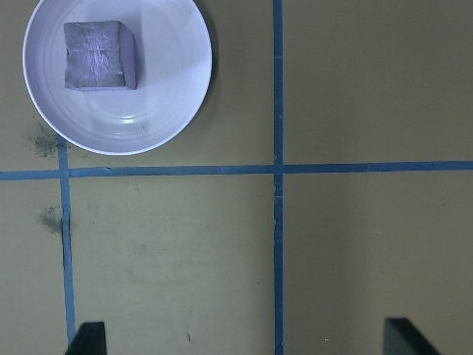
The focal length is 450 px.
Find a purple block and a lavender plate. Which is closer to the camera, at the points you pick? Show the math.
Purple block: pixel (96, 54), depth ≈ 43.5 cm
Lavender plate: pixel (173, 77), depth ≈ 49.4 cm
Depths: 43.5 < 49.4
Closer: purple block
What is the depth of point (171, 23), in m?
0.488
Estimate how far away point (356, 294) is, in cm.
51.3
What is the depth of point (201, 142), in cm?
50.3
